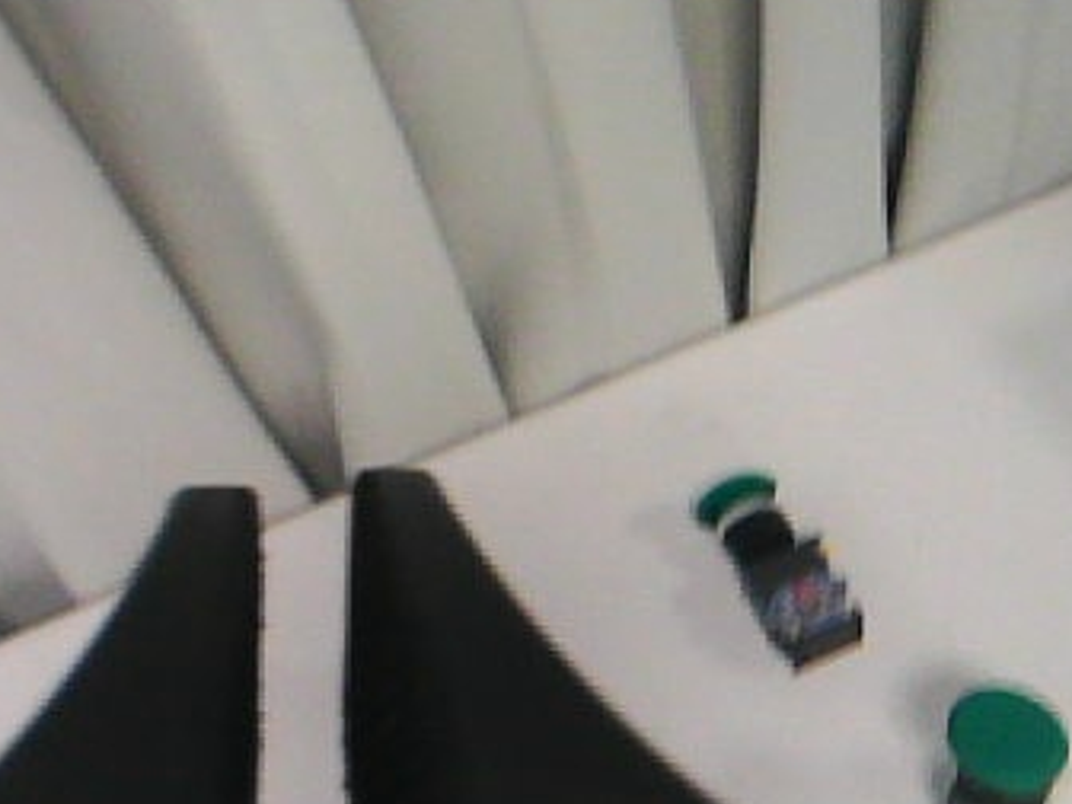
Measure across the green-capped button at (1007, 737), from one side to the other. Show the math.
Physical size ≈ 3.3 cm
Edge pixels: (985, 783), (1028, 697)
Size in the image = √((1028 - 985)² + (783 - 697)²) = 96 px
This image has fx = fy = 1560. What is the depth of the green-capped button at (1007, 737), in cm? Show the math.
Depth = focal length · physical size / size in the image = 1560 · 3.3 / 96 = 53.6 cm
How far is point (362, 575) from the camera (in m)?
0.107
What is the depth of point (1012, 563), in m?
0.655
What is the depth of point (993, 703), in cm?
54.7
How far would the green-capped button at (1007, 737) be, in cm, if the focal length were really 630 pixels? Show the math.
Depth = focal length · physical size / size in the image = 630 · 3.3 / 96 = 21.7 cm
